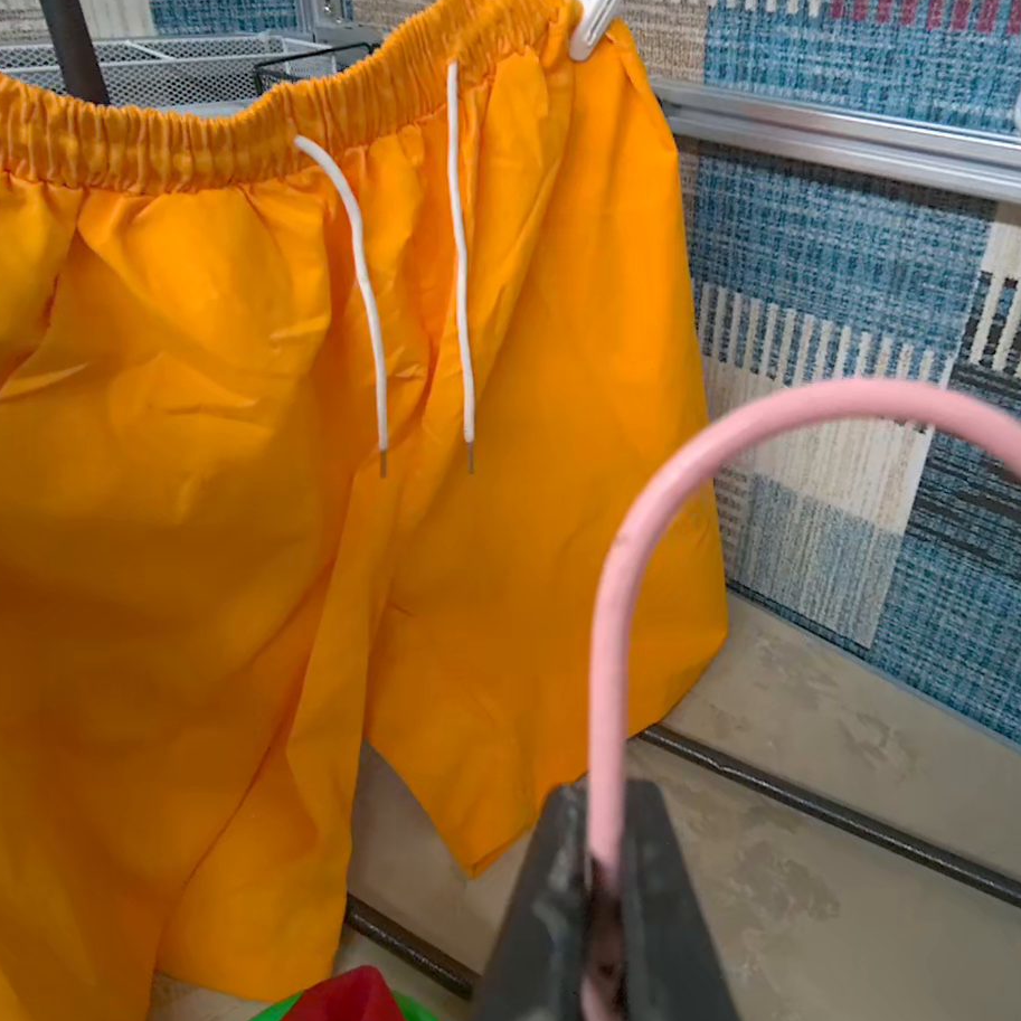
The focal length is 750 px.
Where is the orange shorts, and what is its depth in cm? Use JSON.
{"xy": [2, 356], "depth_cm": 28.2}
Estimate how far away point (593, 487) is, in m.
0.501
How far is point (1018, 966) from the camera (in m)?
0.436
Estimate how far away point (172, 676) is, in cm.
40.1
